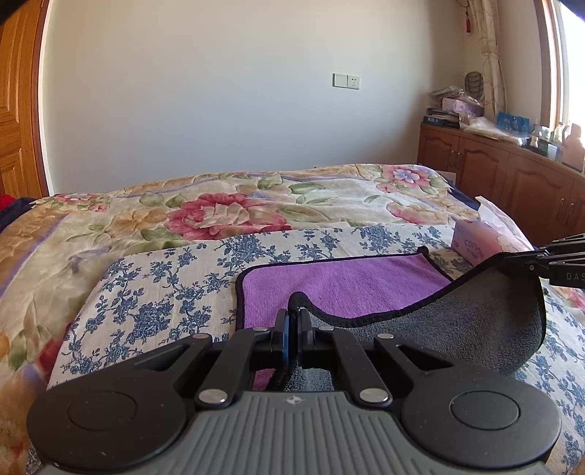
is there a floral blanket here Yes.
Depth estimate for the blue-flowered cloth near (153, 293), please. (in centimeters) 30.6 centimeters.
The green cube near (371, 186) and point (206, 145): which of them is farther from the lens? Green cube not visible.
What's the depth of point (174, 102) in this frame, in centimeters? 122.2 centimeters.
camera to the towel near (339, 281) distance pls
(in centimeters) 33.5 centimeters.
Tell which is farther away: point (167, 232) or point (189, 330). Point (167, 232).
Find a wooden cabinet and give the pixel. (512, 175)
